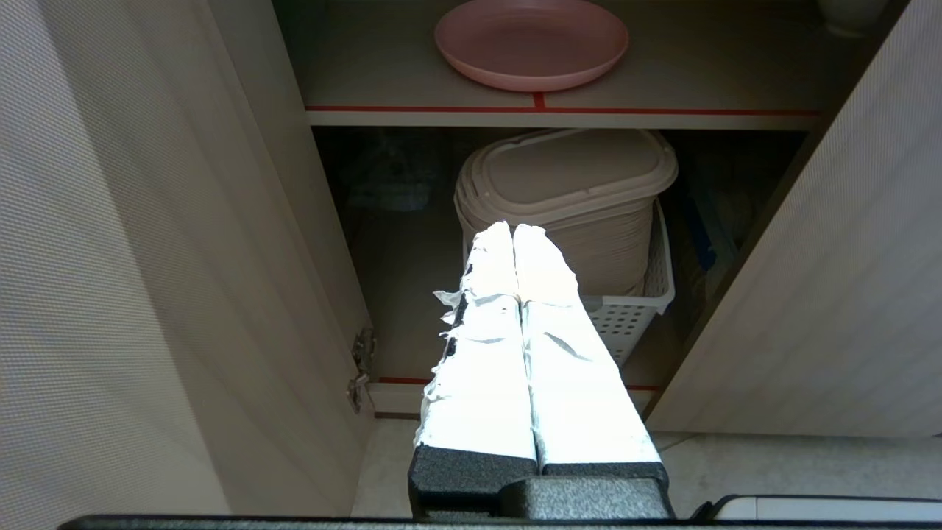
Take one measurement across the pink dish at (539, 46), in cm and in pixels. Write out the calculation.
True size: about 19.3 cm
Opposite edges: (438, 46), (627, 46)
Size in pixels = 627 - 438 = 189 px
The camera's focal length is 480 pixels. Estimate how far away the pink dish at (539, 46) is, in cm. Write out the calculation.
Distance = focal length * true size / size in pixels = 480 * 19.3 / 189 = 49.0 cm
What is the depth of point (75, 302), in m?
0.222
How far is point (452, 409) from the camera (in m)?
0.072
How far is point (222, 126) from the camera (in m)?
0.312
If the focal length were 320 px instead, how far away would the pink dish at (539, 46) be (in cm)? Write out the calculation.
Distance = focal length * true size / size in pixels = 320 * 19.3 / 189 = 32.7 cm
